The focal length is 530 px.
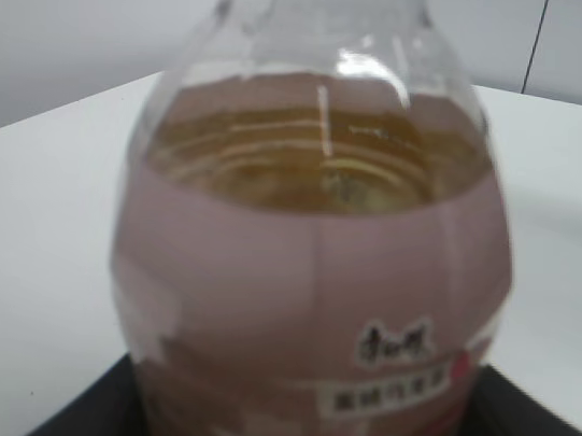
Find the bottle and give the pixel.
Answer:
(317, 276)

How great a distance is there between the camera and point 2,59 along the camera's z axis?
428 millimetres

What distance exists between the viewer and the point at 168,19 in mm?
544

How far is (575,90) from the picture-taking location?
0.53 metres

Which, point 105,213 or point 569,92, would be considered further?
point 569,92

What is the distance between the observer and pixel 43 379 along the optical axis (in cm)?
18.2

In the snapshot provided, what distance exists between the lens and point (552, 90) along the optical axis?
532 millimetres

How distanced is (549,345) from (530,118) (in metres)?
0.31

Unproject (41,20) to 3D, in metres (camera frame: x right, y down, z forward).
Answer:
(-0.210, -0.165, 0.443)

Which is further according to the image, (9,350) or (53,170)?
(53,170)

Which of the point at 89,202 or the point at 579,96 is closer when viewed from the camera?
the point at 89,202

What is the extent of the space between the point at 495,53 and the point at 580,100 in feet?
0.31

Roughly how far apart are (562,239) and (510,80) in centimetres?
28.0

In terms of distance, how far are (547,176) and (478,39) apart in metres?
0.21

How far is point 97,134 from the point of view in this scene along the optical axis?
0.35 meters

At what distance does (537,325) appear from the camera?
24.6 cm

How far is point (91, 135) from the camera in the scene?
34.3cm

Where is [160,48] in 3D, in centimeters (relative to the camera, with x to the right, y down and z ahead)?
(-13.6, -17.7, 55.2)
